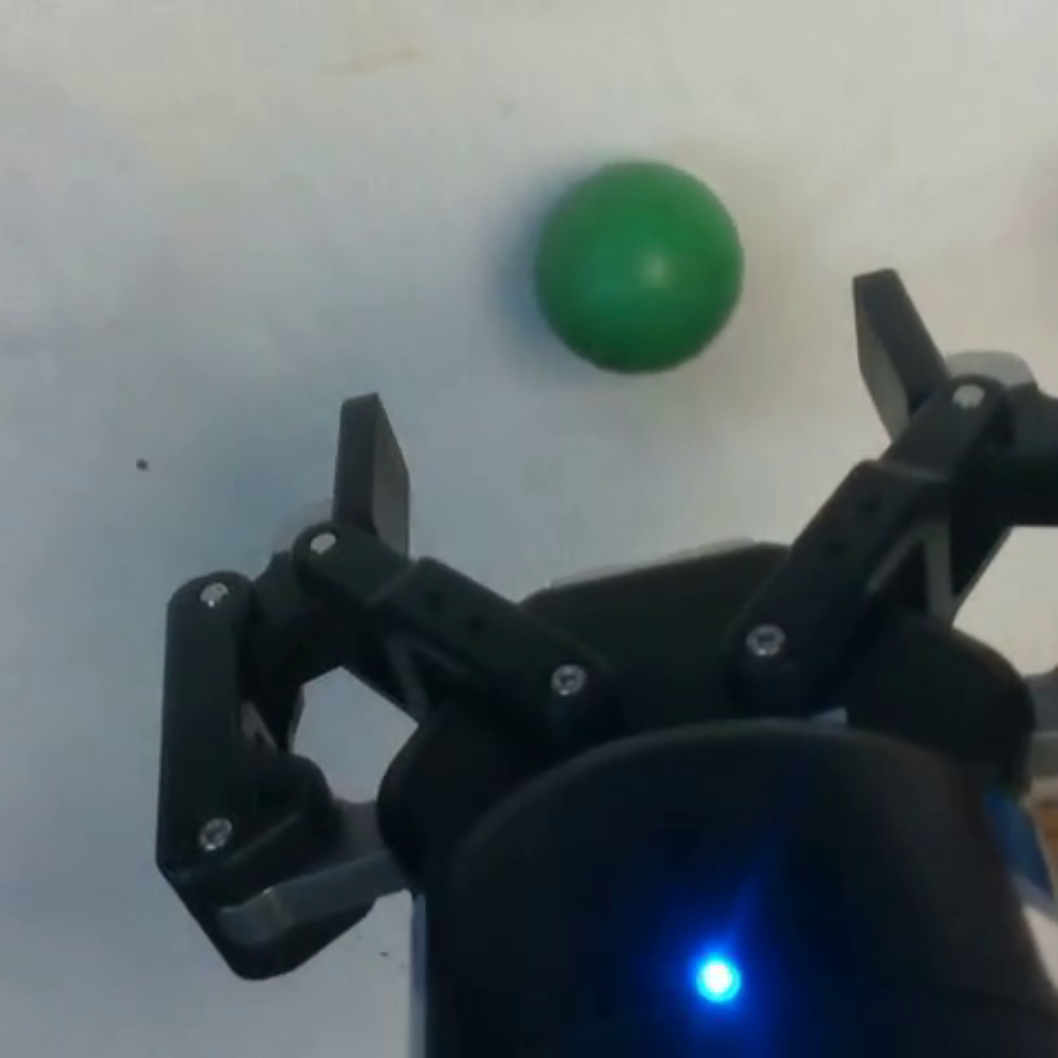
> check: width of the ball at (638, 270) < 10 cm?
yep
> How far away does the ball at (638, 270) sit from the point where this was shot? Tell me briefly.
26.6 cm, roughly.
